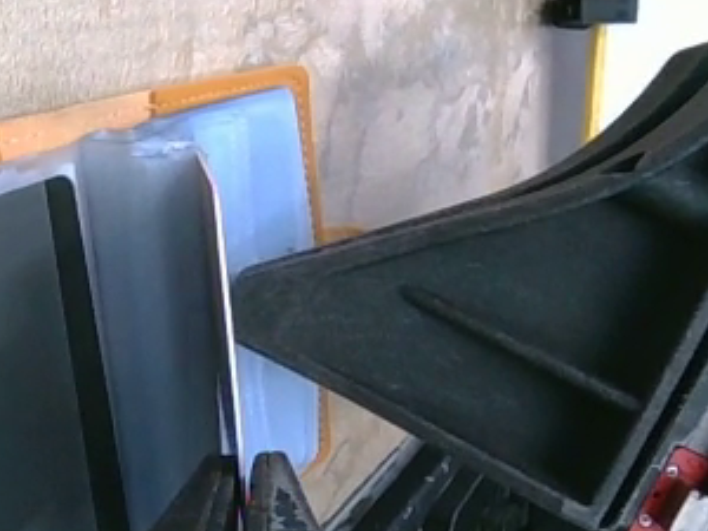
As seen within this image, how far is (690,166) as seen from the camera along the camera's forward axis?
0.549 feet

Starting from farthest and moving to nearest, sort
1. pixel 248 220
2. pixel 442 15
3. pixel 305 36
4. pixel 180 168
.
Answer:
pixel 442 15 > pixel 305 36 > pixel 248 220 > pixel 180 168

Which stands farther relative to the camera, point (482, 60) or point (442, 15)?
point (482, 60)

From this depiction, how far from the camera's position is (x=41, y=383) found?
0.455 ft

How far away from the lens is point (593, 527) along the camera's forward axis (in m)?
0.167

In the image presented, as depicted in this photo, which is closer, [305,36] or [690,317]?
[690,317]

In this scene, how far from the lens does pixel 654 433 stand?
0.543 ft

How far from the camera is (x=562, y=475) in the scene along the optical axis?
17.3 cm

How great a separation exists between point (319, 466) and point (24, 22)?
0.146 metres

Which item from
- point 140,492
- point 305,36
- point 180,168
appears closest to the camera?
point 180,168

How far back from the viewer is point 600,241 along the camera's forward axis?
0.173 meters

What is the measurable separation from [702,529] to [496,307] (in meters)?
0.053

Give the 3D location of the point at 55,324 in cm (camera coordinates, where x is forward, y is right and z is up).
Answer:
(14.1, -4.7, -0.9)

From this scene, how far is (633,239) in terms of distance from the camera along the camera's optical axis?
0.565 feet

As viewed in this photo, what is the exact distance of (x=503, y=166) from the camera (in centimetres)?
38.1

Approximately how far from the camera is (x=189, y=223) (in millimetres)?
142

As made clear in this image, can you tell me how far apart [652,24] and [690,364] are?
0.941 feet

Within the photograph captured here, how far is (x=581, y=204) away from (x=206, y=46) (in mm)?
82

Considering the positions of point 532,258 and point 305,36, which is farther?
point 305,36

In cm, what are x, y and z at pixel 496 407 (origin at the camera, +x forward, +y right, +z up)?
(17.5, 2.7, -2.7)

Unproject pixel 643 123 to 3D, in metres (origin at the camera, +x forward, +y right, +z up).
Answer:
(0.200, 0.061, 0.030)

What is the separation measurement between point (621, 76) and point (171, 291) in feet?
1.039

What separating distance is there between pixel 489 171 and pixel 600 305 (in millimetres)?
198
